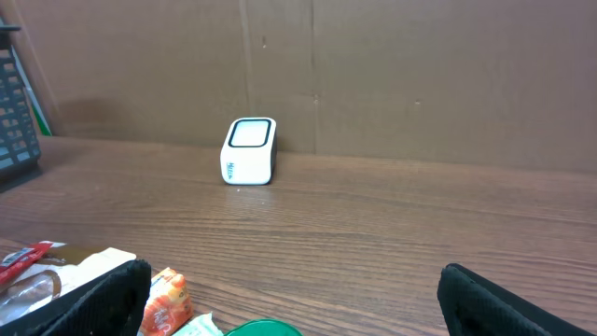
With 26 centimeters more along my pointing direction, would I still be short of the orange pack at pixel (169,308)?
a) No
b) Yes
a
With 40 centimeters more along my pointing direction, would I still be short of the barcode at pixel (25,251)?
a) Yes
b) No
b
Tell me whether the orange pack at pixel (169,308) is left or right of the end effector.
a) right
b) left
b
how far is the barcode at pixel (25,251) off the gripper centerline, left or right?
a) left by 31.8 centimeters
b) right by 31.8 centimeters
a
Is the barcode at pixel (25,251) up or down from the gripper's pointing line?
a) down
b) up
a
